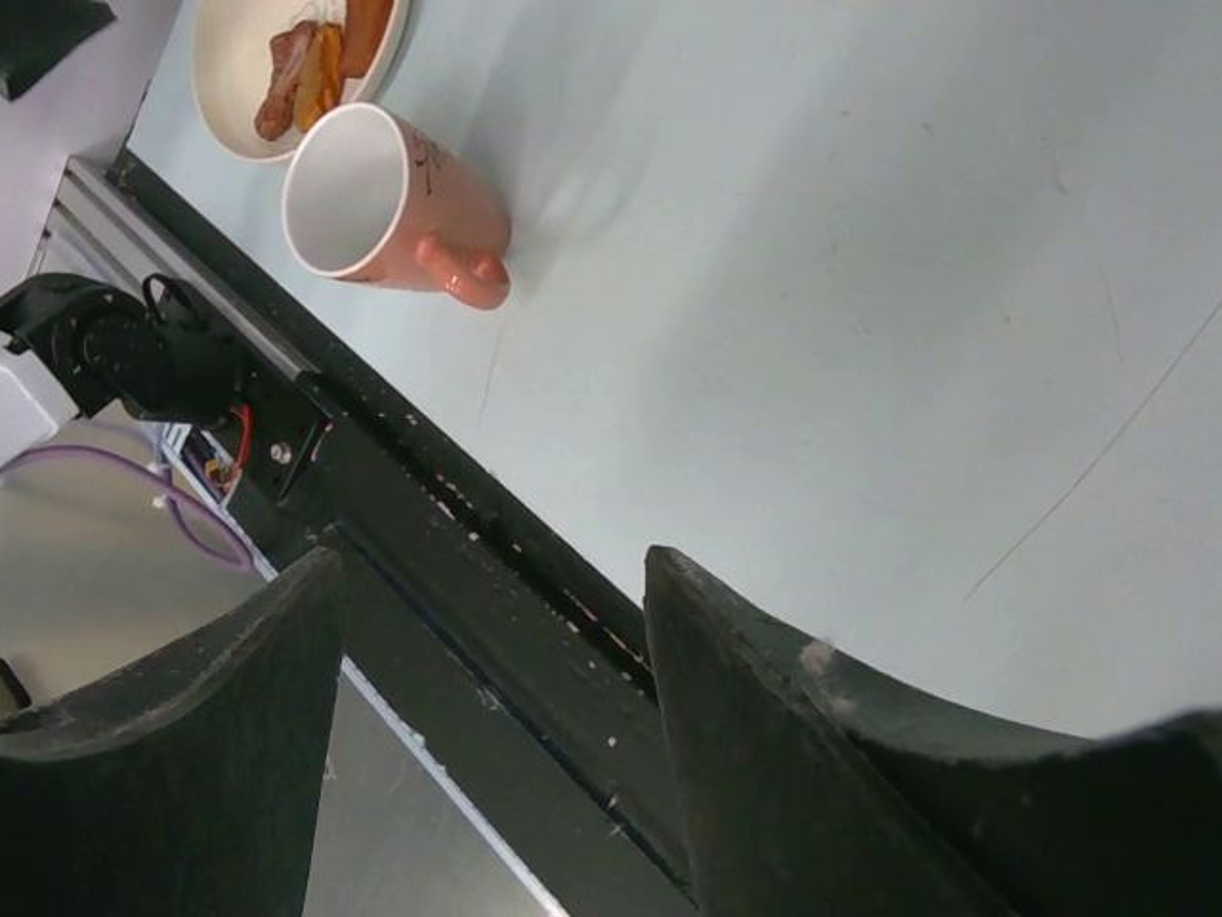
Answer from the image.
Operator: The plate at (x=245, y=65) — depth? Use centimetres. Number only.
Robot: 57.3
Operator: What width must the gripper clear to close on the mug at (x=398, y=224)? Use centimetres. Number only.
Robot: 7.2
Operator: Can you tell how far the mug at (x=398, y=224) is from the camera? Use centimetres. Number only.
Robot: 36.4
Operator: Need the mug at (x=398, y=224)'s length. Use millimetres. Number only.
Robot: 115
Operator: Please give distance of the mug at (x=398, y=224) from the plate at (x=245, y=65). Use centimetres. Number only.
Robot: 30.2
